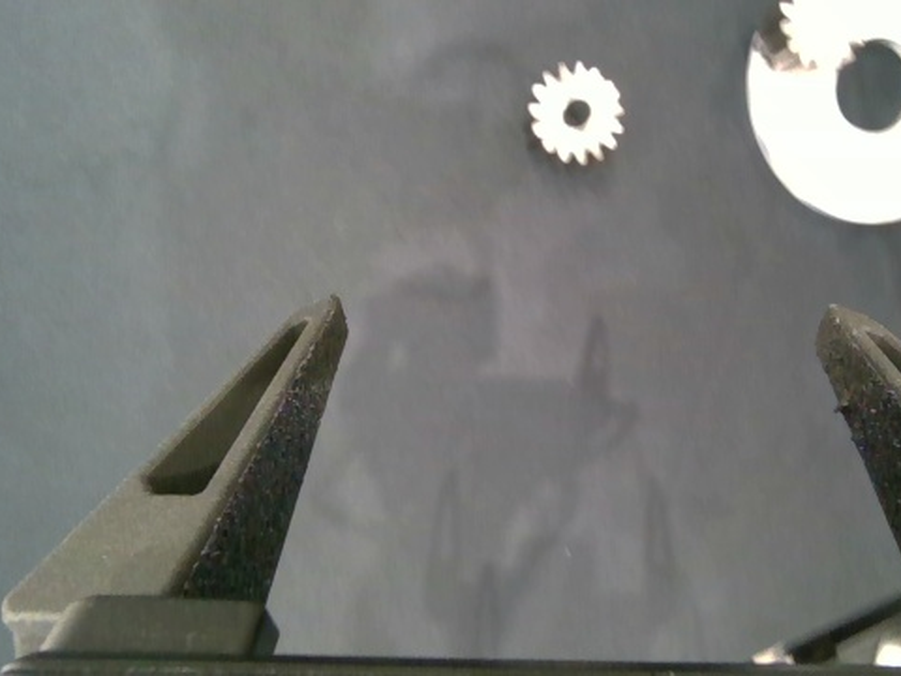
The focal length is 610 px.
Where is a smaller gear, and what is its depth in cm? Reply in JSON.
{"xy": [575, 109], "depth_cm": 28.3}
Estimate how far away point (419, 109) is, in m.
0.29
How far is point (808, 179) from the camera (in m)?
0.32
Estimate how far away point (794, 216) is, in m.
0.32
